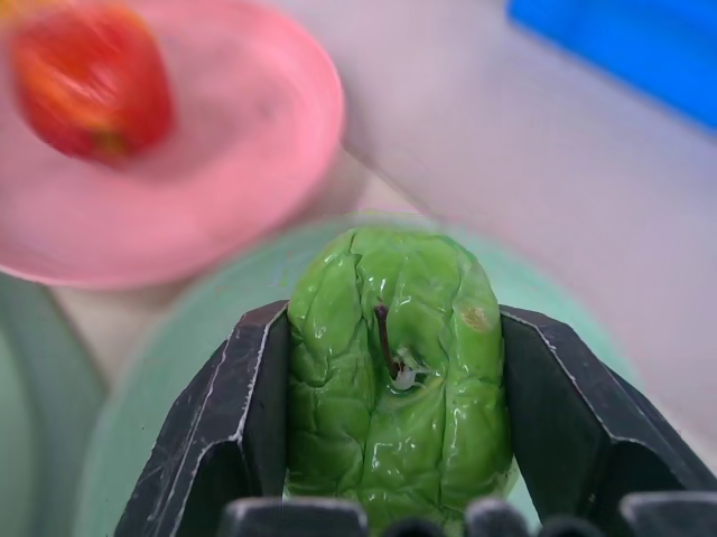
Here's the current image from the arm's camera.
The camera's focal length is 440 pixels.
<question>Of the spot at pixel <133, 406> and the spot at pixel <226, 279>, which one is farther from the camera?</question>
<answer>The spot at pixel <226, 279>, it's more distant.</answer>
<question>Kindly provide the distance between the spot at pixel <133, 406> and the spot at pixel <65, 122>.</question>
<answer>The distance is about 12.1cm.</answer>
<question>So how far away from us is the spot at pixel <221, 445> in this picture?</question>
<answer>Roughly 5.7cm.</answer>
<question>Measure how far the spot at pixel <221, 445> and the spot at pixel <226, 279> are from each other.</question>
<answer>They're about 12.5cm apart.</answer>
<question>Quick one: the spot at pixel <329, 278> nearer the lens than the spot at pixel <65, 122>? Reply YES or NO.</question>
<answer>YES.</answer>
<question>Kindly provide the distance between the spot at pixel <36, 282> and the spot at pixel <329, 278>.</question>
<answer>They're about 16.5cm apart.</answer>
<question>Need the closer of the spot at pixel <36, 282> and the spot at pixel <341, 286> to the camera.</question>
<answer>Looks like the spot at pixel <341, 286>.</answer>
